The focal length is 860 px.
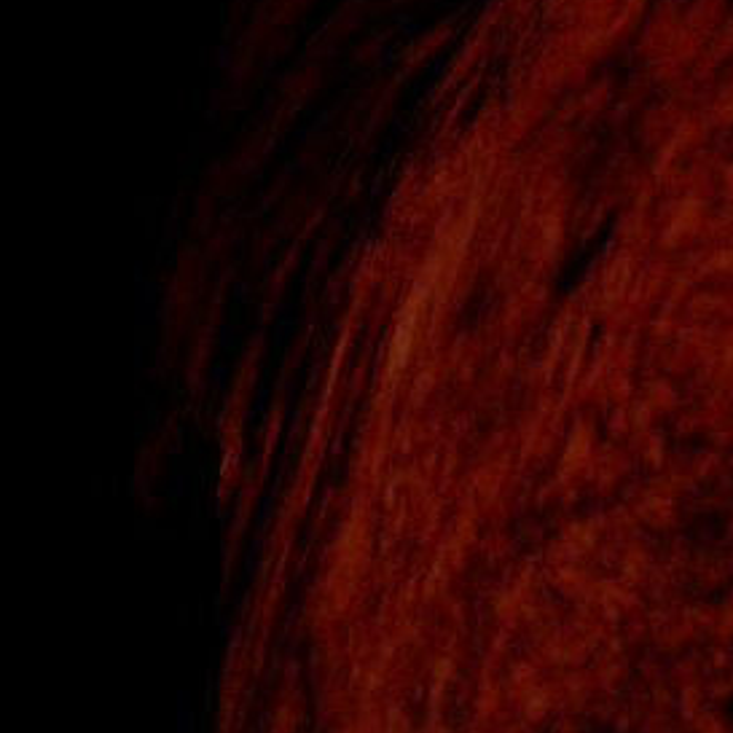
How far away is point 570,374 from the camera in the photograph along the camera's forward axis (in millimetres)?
2622

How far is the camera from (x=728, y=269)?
2.35m

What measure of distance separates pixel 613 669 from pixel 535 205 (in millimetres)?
1423

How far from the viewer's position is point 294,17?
6.49 metres

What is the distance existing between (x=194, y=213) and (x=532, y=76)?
367 centimetres

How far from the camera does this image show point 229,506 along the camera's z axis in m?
4.14

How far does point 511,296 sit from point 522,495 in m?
0.63

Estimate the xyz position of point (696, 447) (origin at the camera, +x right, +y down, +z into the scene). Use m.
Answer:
(0.93, 0.21, 2.39)

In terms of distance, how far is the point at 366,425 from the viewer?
10.5 feet

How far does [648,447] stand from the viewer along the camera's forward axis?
247cm

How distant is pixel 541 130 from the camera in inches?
113

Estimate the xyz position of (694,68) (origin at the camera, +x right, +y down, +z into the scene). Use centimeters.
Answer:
(101, -92, 247)

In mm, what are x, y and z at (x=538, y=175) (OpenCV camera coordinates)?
(591, -662, 2827)

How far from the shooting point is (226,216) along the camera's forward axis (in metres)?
5.67

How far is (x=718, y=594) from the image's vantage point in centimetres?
235
